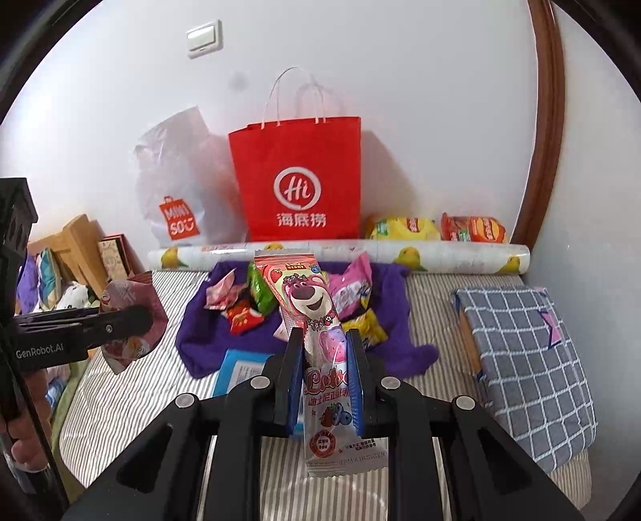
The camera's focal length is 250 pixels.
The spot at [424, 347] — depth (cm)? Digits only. 28.6
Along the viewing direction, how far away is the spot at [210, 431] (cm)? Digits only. 6.2
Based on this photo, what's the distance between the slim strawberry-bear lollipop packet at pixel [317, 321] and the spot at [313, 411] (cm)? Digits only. 4.2
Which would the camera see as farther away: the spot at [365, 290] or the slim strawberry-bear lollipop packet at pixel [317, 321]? spot at [365, 290]
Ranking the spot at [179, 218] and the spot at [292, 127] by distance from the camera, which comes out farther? spot at [179, 218]
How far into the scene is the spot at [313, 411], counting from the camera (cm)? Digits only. 9.5
